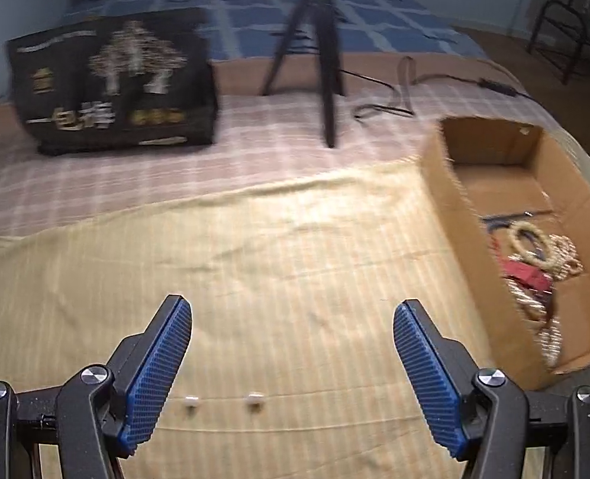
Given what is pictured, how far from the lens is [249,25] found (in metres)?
0.625

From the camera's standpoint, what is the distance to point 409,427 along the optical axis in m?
0.220

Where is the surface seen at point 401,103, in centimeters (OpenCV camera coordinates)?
(14.3, -17.9, 44.8)

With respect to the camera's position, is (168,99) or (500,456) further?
(168,99)

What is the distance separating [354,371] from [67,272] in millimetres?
244

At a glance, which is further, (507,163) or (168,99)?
(507,163)

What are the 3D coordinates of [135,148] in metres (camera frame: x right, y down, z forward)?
(-0.175, -0.098, 0.363)

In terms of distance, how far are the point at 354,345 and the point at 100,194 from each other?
271 mm

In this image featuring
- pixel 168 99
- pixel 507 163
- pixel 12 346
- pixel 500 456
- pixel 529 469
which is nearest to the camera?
pixel 500 456

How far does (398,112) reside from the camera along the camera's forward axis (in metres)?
0.436

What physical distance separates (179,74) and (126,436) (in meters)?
0.326

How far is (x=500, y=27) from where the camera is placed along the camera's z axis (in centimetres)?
162.1

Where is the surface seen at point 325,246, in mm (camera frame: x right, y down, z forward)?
(25, 6, 305)

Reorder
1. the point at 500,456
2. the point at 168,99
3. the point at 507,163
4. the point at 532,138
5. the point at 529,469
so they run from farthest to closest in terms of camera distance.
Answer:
the point at 507,163, the point at 532,138, the point at 168,99, the point at 529,469, the point at 500,456

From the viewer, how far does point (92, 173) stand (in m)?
0.337

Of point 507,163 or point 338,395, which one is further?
point 507,163

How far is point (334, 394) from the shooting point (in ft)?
0.766

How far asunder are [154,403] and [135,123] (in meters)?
0.324

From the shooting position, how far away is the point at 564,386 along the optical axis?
0.230 metres

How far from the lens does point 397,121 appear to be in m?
0.423

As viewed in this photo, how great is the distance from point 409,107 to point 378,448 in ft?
1.324

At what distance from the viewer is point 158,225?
0.999 feet

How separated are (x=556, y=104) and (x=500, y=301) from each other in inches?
59.78
